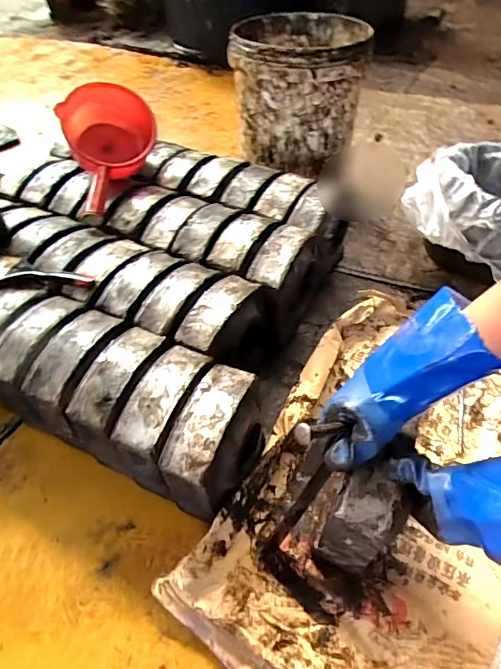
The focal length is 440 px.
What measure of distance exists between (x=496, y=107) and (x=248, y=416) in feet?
3.924

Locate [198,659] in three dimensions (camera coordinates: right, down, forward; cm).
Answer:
(-6.0, 37.3, 50.3)

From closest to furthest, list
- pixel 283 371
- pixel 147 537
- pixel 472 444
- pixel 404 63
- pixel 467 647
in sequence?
pixel 467 647, pixel 147 537, pixel 472 444, pixel 283 371, pixel 404 63

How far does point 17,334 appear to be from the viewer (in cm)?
59.6

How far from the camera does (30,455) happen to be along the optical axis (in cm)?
66.0

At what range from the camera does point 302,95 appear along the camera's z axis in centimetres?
81.2

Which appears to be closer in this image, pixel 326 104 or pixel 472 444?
pixel 472 444

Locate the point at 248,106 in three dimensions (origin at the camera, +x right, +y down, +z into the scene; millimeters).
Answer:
(-5, -460, 887)

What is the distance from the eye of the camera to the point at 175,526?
598mm

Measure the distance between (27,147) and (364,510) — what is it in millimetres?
1327

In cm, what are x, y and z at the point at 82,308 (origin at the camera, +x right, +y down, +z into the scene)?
(-25.1, -3.9, 65.3)

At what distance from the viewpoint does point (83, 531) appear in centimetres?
59.0

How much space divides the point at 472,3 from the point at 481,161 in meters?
0.949

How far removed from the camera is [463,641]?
0.486 metres

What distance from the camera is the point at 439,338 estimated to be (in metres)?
0.389

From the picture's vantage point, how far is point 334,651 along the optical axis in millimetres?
491

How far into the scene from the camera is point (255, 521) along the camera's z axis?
58.0 centimetres

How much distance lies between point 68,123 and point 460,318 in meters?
0.750

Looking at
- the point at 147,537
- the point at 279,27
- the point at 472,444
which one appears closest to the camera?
the point at 147,537

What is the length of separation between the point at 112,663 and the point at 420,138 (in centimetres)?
125.8

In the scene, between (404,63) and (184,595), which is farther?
(404,63)

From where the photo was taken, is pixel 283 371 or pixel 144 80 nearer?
pixel 283 371

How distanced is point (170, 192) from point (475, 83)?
1008 mm
